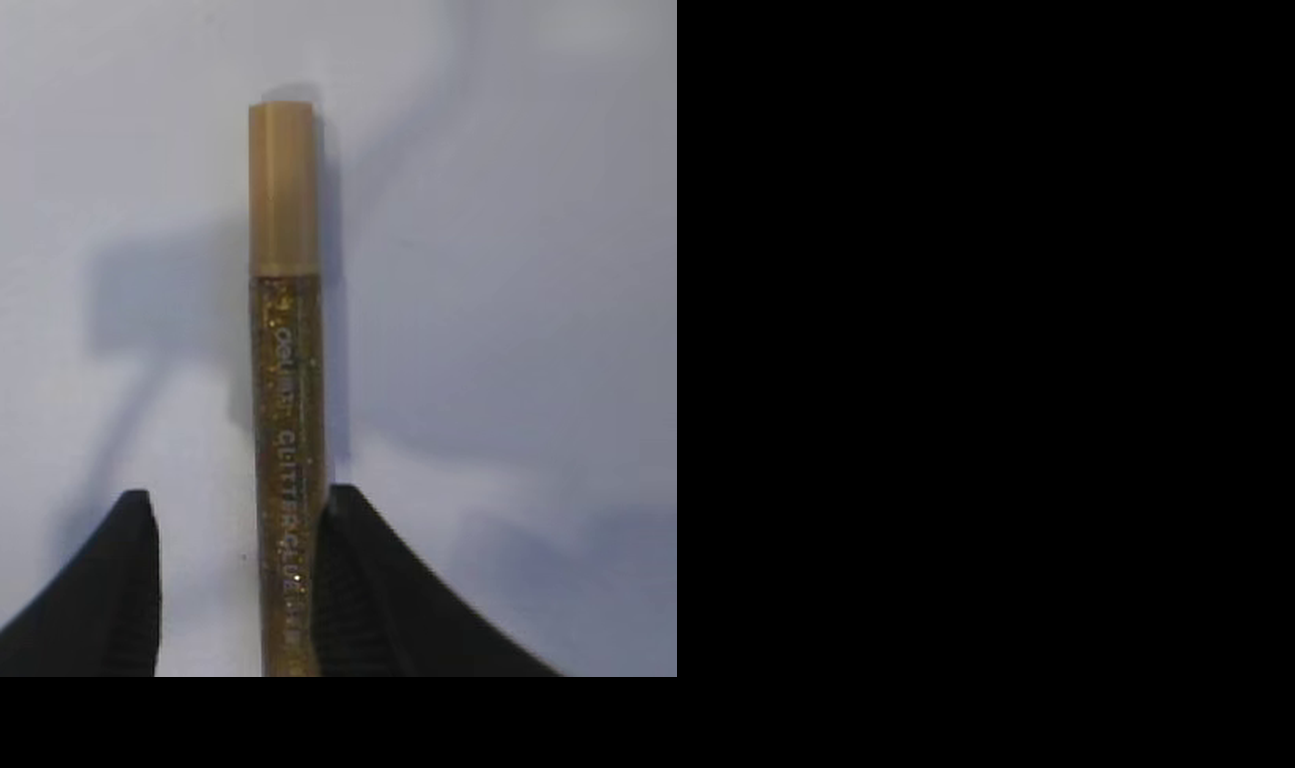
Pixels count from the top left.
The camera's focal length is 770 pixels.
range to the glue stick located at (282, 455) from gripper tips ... 3.6 cm
